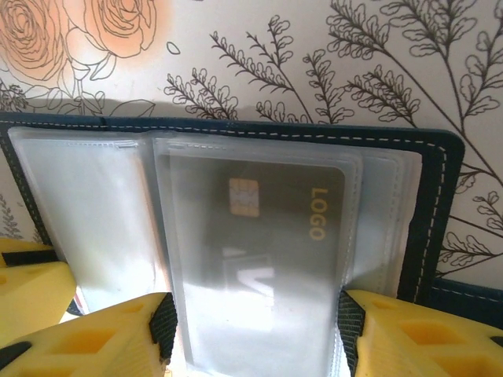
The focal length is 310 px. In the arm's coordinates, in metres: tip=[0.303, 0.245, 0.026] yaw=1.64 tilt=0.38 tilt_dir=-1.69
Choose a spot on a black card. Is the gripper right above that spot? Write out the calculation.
Black card: at (259, 228)
Spot straight below the gripper: (263, 293)
Error right in the image ≈ -0.001 m
Error up in the image ≈ 0.023 m
Image right, in the arm's axes = (cos(yaw), sin(yaw)) = (cos(1.64), sin(1.64)) = (-0.069, 0.998)
Image up, in the arm's axes = (-sin(yaw), cos(yaw)) = (-0.998, -0.069)
Move = error right × image right + error up × image up = -0.001 × (-0.069, 0.998) + 0.023 × (-0.998, -0.069) = (-0.023, -0.003) m
Goal = tip + move = (0.303, 0.245) + (-0.023, -0.003) = (0.280, 0.242) m
Length of the move = √((-0.023)² + (-0.003)²) = 0.023 m
Lined up (within 0.02 m)? 0.023 ≥ 0.02, so no
